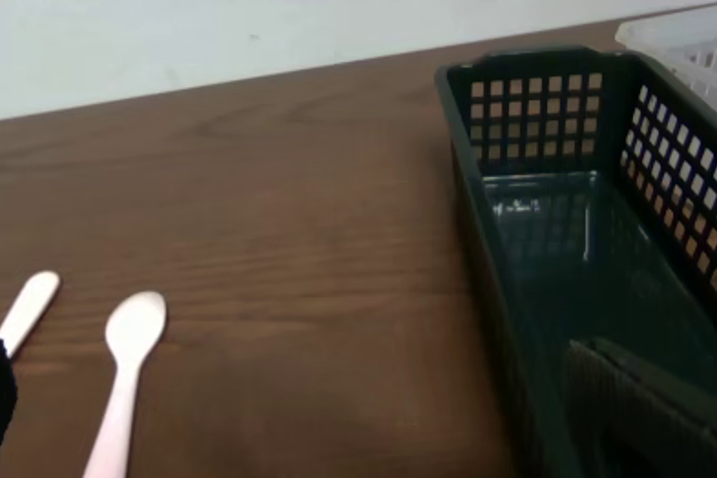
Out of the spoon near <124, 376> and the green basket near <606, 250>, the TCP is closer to the spoon.
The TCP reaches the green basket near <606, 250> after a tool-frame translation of 0.187 m right, 0.122 m down and 0.208 m forward.
